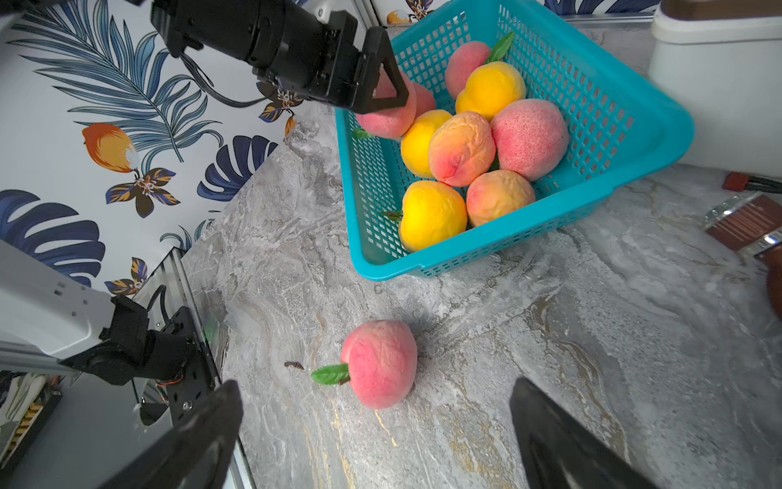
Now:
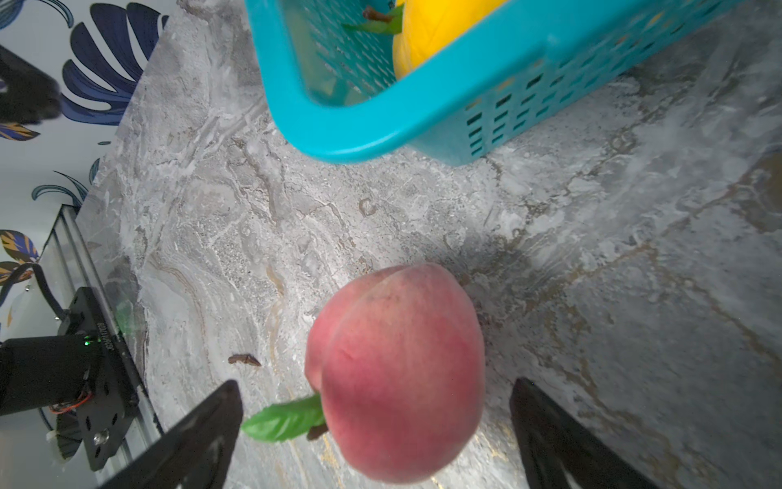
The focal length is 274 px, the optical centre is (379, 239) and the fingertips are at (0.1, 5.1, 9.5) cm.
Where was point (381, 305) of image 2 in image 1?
[376, 329]
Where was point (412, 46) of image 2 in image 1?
[406, 238]
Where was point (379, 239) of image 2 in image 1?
[381, 307]
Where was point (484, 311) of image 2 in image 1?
[425, 351]
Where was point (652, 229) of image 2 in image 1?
[496, 322]
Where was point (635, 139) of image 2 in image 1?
[496, 282]
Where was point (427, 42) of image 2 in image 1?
[411, 239]
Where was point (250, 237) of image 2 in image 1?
[309, 293]
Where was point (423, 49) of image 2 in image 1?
[409, 240]
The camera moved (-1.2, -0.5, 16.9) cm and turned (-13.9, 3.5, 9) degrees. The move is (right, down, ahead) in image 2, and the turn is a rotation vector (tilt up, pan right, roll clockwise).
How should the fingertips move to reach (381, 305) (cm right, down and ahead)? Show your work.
Match in image 1: (376, 329)
Lens distortion: small, but non-square pixels can throw off triangulation
Estimated depth ~ 9.4 cm
Right of the camera ~ 0.1 cm
Down from the camera ~ 2.1 cm
Offset = (right, down, depth) - fingertips = (0.1, 2.1, 9.4) - (0.1, 5.1, 9.5) = (0.0, -3.0, -0.1) cm
Is that point where the fingertips would close? no
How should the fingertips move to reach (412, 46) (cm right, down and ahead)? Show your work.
Match in image 1: (406, 238)
Lens distortion: small, but non-square pixels can throw off triangulation
Estimated depth ~ 11.3 cm
Right of the camera ~ 1.4 cm
Down from the camera ~ -7.4 cm
Offset = (right, down, depth) - fingertips = (1.4, -7.4, 11.3) - (0.1, 5.1, 9.5) = (1.3, -12.5, 1.8) cm
Is that point where the fingertips would close? no
